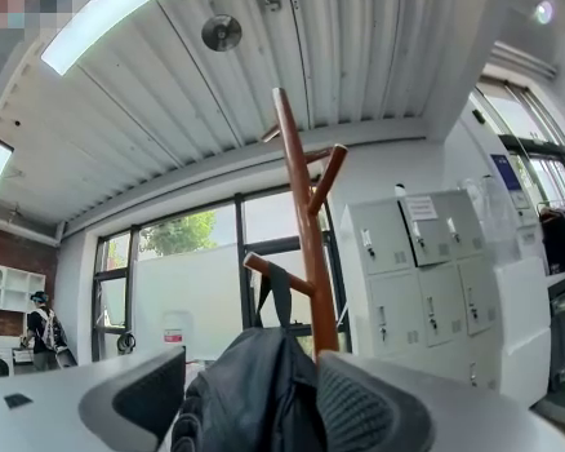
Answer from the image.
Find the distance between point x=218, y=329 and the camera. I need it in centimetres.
around 174.3 cm
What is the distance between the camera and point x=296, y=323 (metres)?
around 1.696 m
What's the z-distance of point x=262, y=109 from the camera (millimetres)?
around 1718 mm
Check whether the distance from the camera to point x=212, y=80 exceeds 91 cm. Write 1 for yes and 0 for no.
1
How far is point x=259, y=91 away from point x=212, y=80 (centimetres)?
around 40.9 cm
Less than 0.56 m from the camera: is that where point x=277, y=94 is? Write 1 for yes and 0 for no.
1
